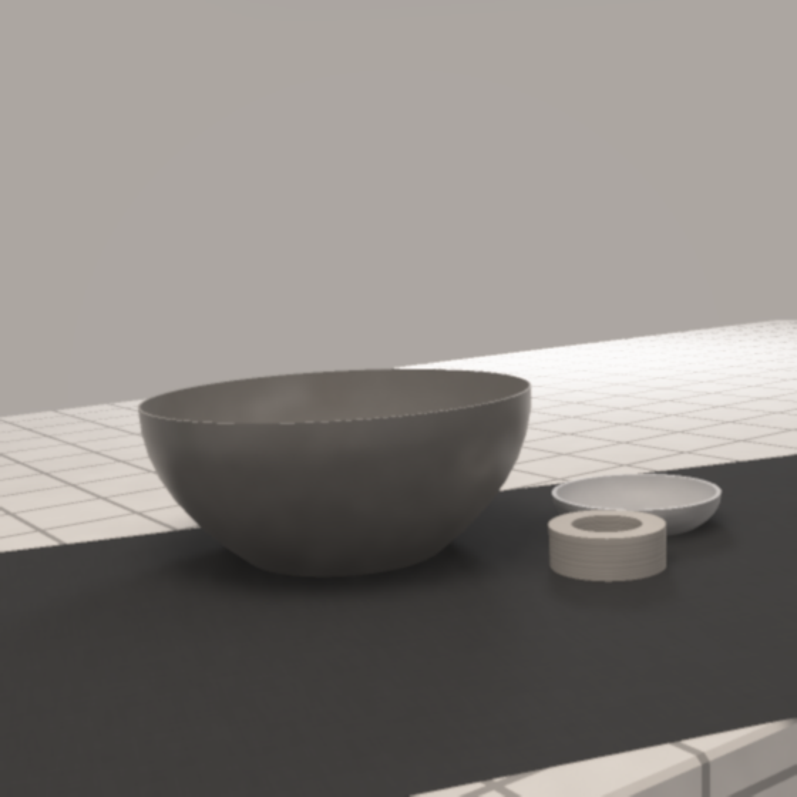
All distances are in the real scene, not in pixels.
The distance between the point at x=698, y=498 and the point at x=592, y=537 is 13.3cm.
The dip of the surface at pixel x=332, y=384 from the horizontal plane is 86 deg.
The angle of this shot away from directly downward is 82 deg.
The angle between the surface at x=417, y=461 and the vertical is 13 deg.
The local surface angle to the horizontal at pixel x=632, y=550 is 90 deg.
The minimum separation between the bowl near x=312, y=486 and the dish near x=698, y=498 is 3.2cm.
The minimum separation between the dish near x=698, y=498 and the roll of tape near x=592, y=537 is 1.0cm.
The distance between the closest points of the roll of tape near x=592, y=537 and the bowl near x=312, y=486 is 2.8cm.
